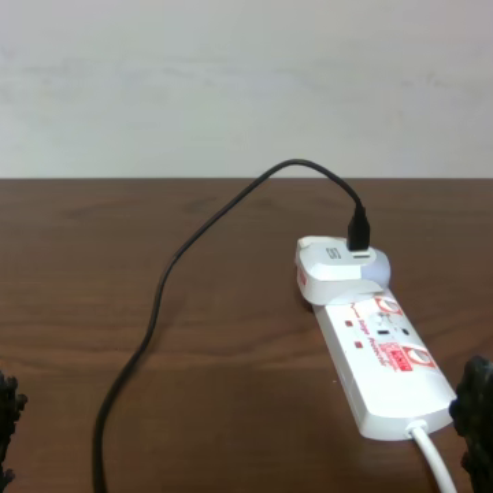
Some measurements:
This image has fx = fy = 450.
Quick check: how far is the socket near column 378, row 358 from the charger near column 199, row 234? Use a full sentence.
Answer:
The straight-line distance between the socket near column 378, row 358 and the charger near column 199, row 234 is 22.5 cm.
